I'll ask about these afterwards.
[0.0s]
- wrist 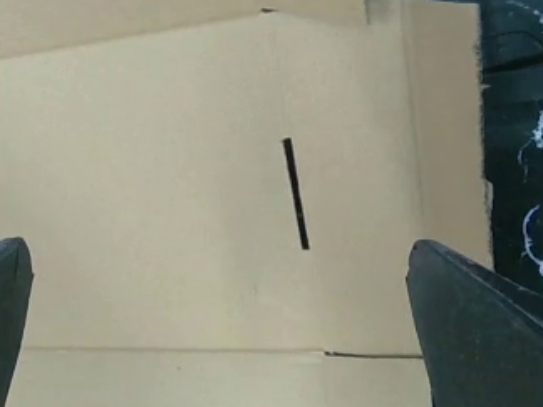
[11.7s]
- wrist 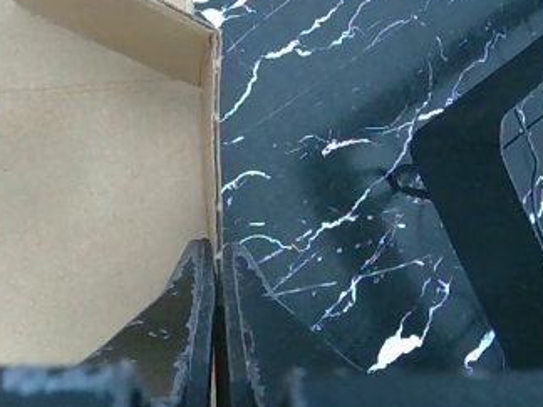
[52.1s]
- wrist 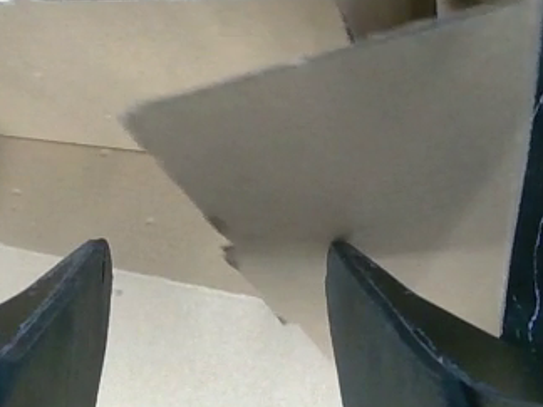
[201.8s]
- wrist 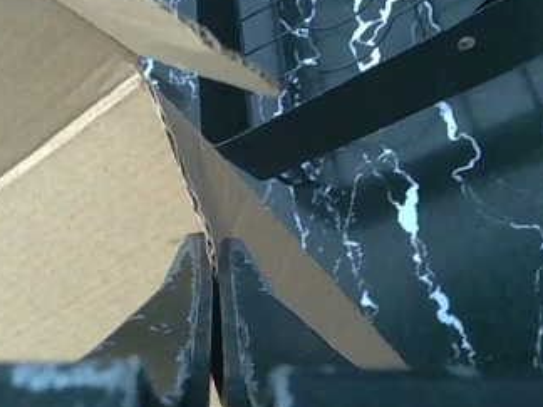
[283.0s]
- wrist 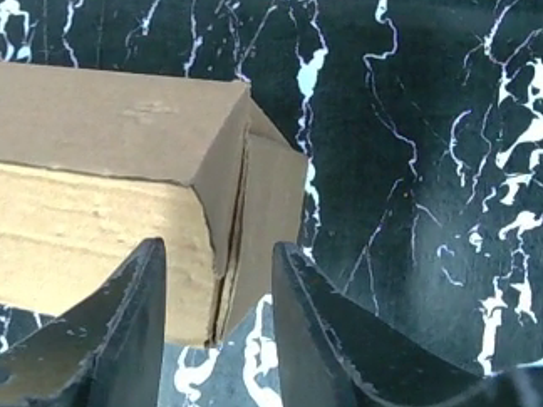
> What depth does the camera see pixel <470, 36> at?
0.350 meters
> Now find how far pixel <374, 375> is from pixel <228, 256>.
0.113 meters
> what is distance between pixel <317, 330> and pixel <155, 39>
0.312 meters
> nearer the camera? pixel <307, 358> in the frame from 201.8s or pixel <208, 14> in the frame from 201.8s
Pixel <307, 358> in the frame from 201.8s
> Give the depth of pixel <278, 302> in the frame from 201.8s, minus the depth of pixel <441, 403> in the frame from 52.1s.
0.031 meters
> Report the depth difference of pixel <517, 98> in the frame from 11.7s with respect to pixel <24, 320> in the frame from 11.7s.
0.085 meters
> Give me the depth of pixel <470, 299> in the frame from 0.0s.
0.116 meters
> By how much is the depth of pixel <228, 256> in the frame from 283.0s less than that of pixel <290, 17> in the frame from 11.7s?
0.107 meters
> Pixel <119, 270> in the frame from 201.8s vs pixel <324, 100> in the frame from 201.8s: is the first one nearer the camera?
Yes
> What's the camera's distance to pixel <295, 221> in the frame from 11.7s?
0.292 meters
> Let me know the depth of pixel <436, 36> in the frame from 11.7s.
0.339 meters
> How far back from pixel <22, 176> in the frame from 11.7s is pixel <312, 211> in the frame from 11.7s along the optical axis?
0.112 meters
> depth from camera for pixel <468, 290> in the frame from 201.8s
0.325 meters
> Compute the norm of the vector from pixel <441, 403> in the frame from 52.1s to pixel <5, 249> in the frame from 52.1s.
0.311 meters
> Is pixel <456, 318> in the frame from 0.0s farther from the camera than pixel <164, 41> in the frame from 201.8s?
No
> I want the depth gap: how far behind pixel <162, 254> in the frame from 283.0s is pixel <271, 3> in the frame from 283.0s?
0.222 meters
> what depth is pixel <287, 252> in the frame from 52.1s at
0.162 meters
